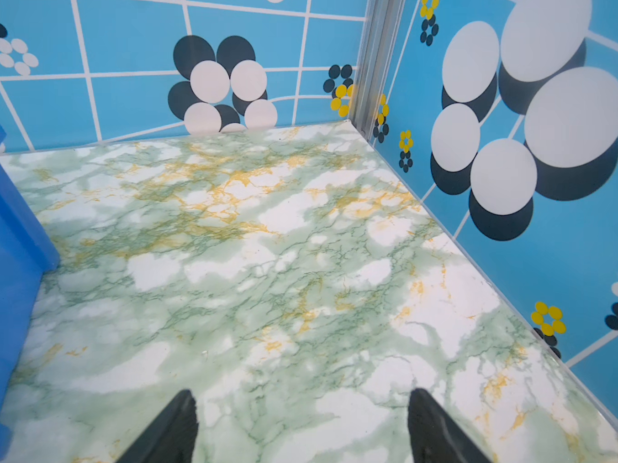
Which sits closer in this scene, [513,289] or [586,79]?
[586,79]

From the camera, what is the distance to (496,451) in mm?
210

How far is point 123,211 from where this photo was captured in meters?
0.32

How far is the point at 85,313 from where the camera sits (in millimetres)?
238

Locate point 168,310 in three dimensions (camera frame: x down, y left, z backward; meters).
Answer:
(0.061, 0.117, -0.249)

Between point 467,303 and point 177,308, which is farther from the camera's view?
point 467,303

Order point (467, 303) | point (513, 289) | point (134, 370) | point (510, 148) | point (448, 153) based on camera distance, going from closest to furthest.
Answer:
point (134, 370) < point (467, 303) < point (510, 148) < point (513, 289) < point (448, 153)

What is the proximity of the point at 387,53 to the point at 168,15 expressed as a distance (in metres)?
0.31

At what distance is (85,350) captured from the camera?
219 millimetres

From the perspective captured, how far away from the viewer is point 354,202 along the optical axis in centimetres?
37.7

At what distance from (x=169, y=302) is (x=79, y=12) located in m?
0.34

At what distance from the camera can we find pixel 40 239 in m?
0.24

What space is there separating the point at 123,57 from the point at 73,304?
0.980 ft

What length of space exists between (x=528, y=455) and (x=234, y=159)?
1.286 ft

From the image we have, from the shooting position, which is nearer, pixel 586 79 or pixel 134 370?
pixel 134 370

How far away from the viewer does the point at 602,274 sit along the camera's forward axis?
27.6 cm

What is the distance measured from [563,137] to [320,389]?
29.3 centimetres

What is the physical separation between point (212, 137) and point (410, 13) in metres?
0.32

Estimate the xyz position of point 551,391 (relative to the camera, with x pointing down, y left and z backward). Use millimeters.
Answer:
(115, -184, -243)

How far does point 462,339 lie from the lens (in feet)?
0.87

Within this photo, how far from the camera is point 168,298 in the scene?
25.7cm

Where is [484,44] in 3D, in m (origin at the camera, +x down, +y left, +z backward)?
(-0.186, -0.185, -0.333)

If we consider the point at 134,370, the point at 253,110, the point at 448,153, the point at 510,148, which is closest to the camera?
the point at 134,370
